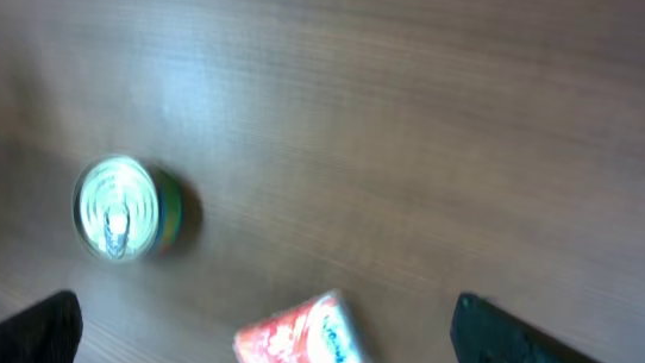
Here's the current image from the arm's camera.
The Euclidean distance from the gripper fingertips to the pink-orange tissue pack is 0.16 meters.
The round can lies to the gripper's left.
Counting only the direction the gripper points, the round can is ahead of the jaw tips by 0.17 meters.
